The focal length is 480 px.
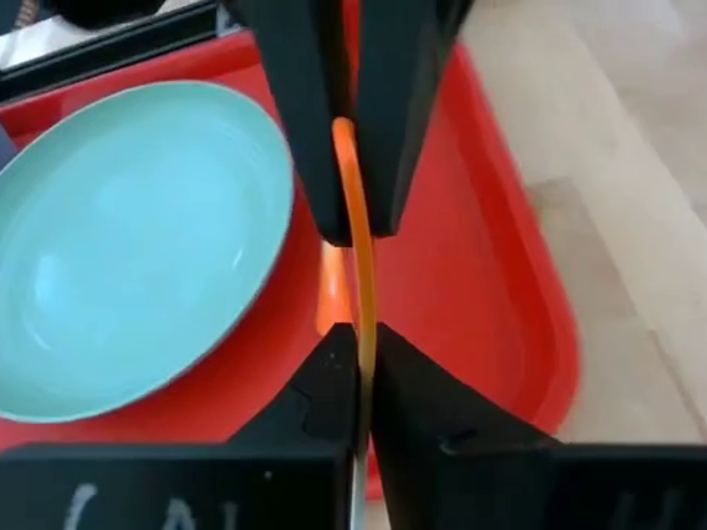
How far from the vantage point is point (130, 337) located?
276mm

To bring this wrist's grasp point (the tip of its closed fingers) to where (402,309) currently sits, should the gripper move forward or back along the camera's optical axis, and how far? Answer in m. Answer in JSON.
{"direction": "forward", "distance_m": 0.153}

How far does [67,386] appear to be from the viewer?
261mm

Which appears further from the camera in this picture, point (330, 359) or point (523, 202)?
point (523, 202)

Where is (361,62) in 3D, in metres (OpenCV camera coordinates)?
(0.001, -0.033, 0.079)

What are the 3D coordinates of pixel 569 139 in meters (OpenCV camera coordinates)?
(0.129, -0.076, 0.298)

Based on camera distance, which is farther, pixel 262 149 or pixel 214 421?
pixel 262 149

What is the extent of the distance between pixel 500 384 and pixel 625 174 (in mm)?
143

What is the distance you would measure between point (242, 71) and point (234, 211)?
0.500 ft

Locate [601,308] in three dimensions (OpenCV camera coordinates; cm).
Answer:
(12.2, 2.2, 24.5)

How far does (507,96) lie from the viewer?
1.065 ft

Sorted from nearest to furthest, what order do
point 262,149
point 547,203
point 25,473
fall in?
1. point 25,473
2. point 547,203
3. point 262,149

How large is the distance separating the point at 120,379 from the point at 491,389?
0.199 metres

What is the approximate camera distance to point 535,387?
0.218 metres

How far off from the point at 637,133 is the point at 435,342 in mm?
174

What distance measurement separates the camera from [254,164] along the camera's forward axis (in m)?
0.309

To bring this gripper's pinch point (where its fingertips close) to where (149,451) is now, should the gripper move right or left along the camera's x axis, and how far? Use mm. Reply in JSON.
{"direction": "left", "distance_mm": 16}

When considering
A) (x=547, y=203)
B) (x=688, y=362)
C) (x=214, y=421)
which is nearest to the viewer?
(x=688, y=362)

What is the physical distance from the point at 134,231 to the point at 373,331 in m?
0.281

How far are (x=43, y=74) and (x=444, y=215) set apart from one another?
0.413 m

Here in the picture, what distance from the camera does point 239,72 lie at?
1.278 feet

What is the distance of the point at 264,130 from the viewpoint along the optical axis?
30.7 cm

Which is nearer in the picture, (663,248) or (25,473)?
(25,473)

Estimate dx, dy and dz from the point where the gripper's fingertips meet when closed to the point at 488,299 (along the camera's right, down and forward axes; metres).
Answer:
(0.069, -0.002, 0.146)

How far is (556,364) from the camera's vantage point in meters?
0.215

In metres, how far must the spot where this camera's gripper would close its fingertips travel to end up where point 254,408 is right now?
0.161

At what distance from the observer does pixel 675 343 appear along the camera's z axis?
0.230 meters
